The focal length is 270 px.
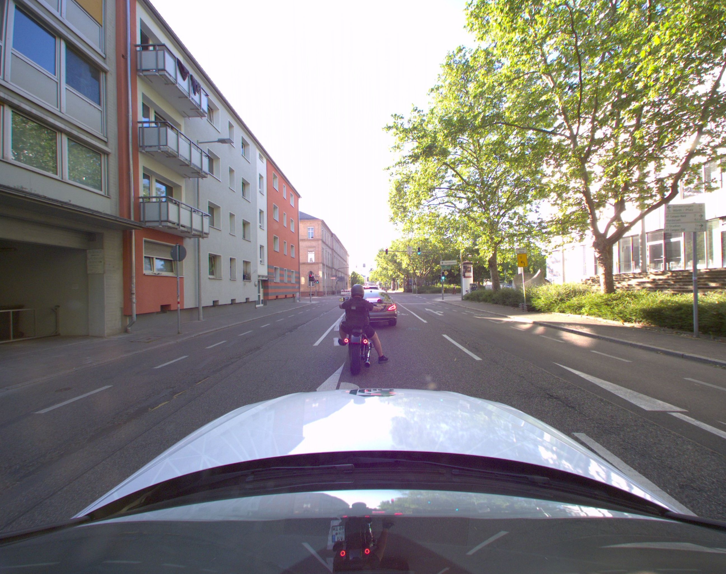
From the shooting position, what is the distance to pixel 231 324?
12099 mm

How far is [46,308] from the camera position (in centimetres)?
866

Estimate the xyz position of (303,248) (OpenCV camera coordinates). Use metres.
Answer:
(-11.58, -6.49, 48.78)

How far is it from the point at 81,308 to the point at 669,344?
56.2 ft

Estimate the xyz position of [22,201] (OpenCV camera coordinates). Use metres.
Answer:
(-7.84, -1.87, 6.16)

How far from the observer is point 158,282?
1083 cm

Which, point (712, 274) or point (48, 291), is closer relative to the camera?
point (48, 291)

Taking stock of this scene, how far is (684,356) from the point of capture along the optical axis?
5864 millimetres

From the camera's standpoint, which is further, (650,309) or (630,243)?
(630,243)

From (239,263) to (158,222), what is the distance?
7.56 metres

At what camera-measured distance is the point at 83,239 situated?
877 centimetres

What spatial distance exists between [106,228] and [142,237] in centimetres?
127

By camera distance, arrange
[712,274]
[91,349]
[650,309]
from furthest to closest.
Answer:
[712,274], [650,309], [91,349]

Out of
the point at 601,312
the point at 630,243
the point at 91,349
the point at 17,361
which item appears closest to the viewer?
the point at 17,361

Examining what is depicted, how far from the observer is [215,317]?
14619 mm

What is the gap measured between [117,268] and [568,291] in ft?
61.2

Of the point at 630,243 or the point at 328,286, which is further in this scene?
the point at 328,286

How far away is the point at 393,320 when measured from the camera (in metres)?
10.5

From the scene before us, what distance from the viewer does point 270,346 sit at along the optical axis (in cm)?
736

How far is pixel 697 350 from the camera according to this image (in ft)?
19.8

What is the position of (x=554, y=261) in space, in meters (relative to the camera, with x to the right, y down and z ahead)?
(22.42, -2.79, 32.64)

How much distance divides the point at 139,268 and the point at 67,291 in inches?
80.7

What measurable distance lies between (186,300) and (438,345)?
11.6 metres
